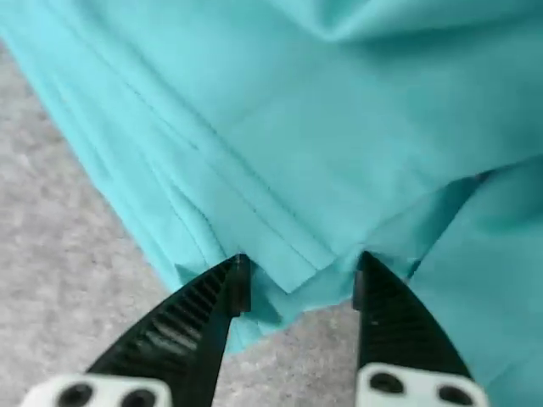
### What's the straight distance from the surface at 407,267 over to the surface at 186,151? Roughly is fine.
3 inches

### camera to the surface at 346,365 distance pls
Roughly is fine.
6 inches

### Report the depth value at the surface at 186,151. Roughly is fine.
5 inches

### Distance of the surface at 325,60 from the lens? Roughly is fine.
4 inches

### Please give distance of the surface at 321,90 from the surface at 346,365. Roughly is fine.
4 inches

